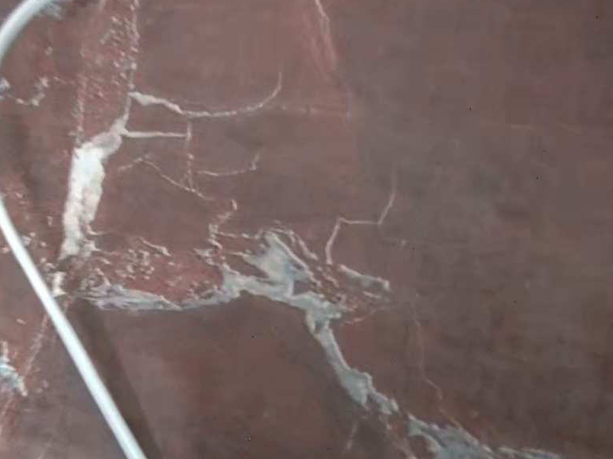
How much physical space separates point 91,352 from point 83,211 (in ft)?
0.125

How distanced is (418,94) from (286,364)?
0.079 metres

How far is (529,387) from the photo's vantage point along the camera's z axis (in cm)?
15.1

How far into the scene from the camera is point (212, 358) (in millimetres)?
142

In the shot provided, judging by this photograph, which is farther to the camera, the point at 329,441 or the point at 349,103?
the point at 349,103

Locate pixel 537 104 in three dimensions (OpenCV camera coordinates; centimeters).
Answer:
(5.7, -3.1, 16.8)

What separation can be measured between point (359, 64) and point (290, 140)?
0.095 feet

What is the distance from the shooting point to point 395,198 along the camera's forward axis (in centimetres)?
15.8

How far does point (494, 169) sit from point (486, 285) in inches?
1.14

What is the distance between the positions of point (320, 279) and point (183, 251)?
0.037m

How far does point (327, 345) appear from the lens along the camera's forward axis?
0.147 meters

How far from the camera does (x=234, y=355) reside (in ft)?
0.470

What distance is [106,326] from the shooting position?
0.140m

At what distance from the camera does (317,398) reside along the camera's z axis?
14.4 cm

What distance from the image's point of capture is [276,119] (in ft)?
0.523

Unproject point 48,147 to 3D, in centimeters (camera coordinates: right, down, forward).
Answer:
(-7.8, -2.4, 14.9)

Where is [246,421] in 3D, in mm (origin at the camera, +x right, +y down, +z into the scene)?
(-16, 46, 140)

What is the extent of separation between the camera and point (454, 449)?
14.6 centimetres

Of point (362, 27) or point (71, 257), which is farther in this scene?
point (362, 27)

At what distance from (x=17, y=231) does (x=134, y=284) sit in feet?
0.129

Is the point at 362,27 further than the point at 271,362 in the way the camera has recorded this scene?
Yes
